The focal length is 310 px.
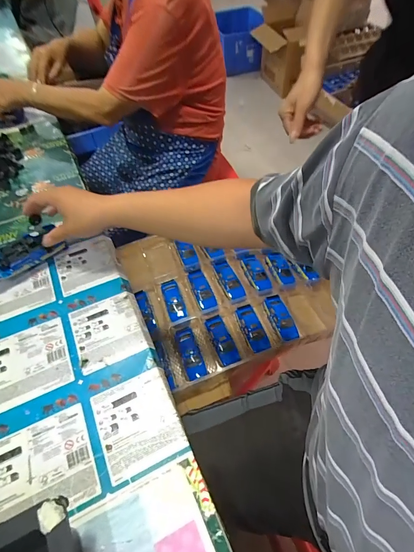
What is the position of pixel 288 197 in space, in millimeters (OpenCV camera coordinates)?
(85, -82, 321)

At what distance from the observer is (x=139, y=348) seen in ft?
1.493

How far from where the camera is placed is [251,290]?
83.7 cm

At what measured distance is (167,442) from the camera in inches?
14.98

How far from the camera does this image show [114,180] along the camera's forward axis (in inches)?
43.42

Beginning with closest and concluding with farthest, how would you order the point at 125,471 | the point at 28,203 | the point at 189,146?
the point at 125,471 < the point at 28,203 < the point at 189,146

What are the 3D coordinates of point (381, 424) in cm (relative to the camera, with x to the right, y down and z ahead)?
(12.0, 10.2, 21.1)

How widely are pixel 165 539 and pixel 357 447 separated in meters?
0.235

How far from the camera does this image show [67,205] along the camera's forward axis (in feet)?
1.583

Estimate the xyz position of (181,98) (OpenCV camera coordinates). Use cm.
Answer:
(-7.1, -49.6, 85.9)

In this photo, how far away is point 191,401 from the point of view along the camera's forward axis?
0.704 meters

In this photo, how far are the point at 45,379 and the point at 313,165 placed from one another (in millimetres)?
438

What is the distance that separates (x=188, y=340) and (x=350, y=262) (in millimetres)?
589

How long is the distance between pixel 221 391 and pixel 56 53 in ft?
3.789

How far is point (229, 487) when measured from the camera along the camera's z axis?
1.490ft

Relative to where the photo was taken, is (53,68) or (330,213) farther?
(53,68)

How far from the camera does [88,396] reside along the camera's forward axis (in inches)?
16.42

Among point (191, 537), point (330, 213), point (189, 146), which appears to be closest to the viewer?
point (330, 213)

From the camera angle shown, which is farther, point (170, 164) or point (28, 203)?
point (170, 164)

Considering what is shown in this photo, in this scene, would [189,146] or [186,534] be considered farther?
[189,146]

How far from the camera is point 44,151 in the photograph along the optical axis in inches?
32.59

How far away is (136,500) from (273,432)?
0.701ft

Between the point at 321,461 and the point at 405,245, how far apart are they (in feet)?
0.803
